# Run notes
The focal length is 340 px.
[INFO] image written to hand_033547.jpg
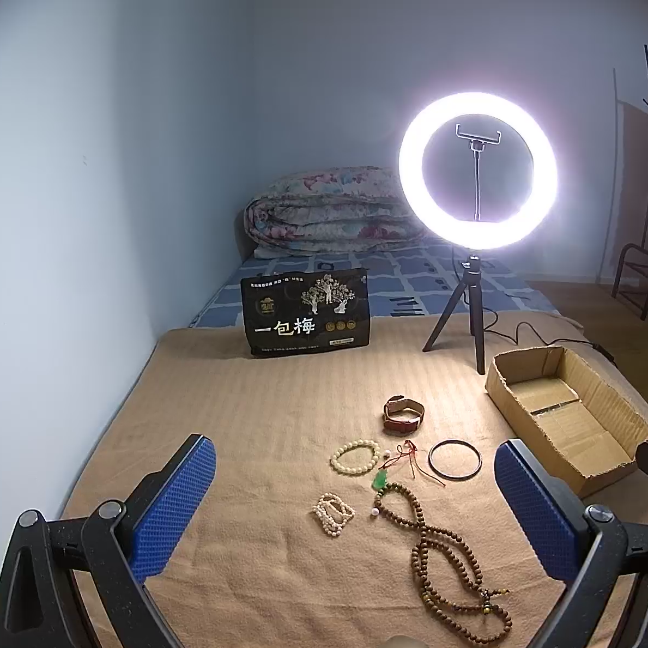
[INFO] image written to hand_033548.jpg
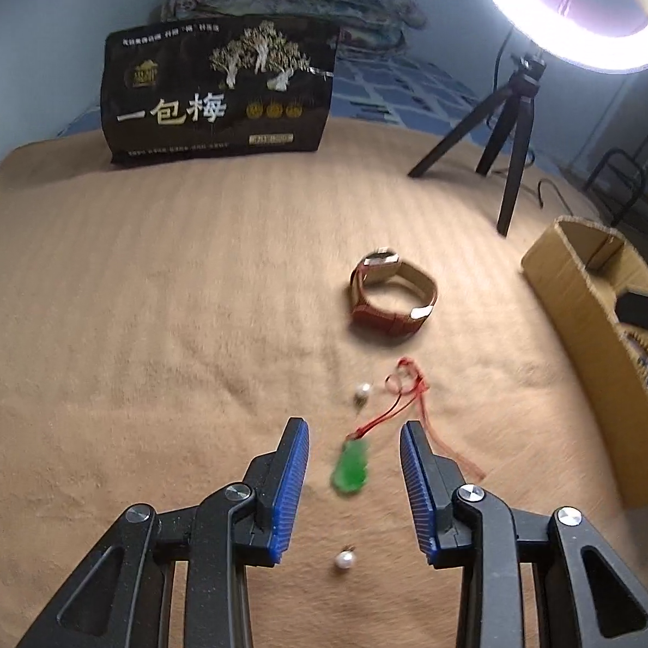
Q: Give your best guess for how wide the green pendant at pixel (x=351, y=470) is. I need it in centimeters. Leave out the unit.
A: 1.7
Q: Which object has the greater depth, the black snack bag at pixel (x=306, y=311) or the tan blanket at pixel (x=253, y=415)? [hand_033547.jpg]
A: black snack bag
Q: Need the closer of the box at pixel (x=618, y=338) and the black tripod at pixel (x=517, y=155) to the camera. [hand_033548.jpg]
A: box
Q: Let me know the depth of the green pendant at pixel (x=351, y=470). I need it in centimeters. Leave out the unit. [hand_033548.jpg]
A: 16.4
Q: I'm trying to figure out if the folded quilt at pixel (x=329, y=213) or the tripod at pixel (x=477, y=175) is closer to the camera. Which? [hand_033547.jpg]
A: tripod
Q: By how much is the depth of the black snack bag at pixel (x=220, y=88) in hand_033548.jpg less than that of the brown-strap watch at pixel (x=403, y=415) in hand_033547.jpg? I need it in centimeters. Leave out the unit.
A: 25.2
